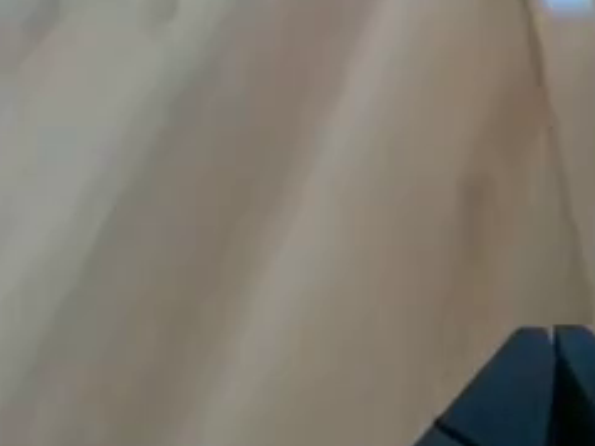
Can you tell how much farther the camera is from pixel (383, 28) than from pixel (370, 370)? -> 5.3 centimeters
What's the camera depth reading for pixel (526, 313)? -> 15.6 centimeters
Give me the direct distance from pixel (383, 28) to pixel (370, 370). -> 9.5 centimeters
What distance is pixel (65, 80) from the camera at? -> 20.2 centimeters
the depth at pixel (330, 348)? -> 15.6 centimeters
